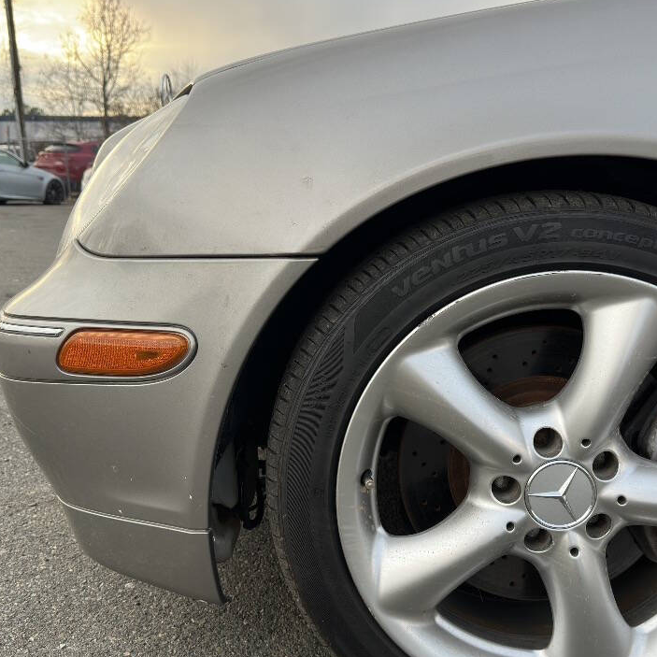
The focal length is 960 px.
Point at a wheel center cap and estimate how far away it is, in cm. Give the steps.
Pixel: (560, 495)
Edge pixels: (529, 513), (592, 477)
Apparent span = √((592 - 529)² + (513 - 477)²) = 73 px
Real span ≈ 7.3 cm
Depth = focal length · real span / apparent span = 960 · 7.3 / 73 = 96.0 cm
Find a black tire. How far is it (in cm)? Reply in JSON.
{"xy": [473, 269], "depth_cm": 95.8}
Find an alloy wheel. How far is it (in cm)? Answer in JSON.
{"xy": [564, 496], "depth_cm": 97.7}
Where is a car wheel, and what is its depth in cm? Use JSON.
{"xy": [554, 466], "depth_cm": 97.7}
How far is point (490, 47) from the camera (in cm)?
97.7
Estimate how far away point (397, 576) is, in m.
0.999
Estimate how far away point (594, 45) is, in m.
0.966
